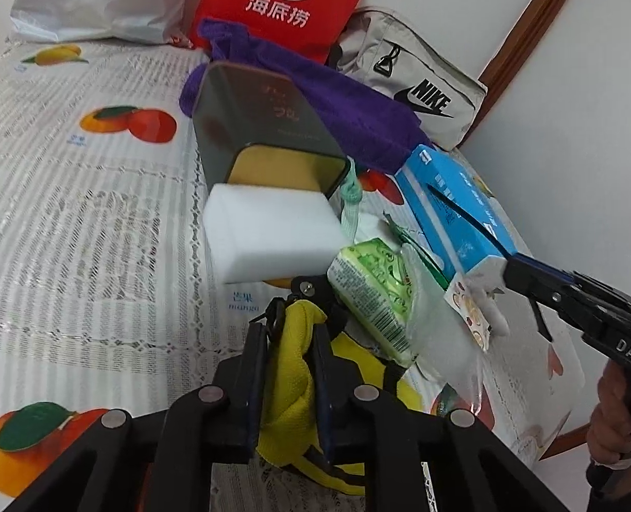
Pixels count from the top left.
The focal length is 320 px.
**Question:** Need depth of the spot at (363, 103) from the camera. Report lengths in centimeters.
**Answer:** Roughly 47.7 centimeters.

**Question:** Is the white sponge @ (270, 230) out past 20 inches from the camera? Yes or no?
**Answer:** No.

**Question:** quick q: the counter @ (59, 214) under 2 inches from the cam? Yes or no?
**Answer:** No.

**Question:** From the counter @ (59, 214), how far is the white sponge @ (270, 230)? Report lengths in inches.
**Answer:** Approximately 4.9 inches.

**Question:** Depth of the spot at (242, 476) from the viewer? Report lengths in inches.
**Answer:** Estimated at 4.4 inches.

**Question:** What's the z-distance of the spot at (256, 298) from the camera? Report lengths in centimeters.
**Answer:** Its depth is about 17.3 centimeters.

